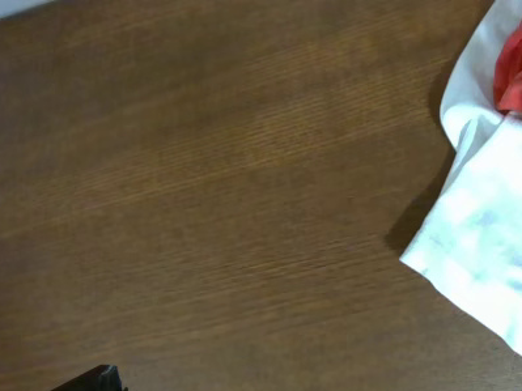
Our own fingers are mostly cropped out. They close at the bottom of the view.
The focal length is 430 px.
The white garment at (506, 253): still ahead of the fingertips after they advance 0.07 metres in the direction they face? Yes
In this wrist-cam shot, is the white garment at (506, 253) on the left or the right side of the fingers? Right
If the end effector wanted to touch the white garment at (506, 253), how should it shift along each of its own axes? 0.101 metres right, then 0.036 metres down, then 0.138 metres forward
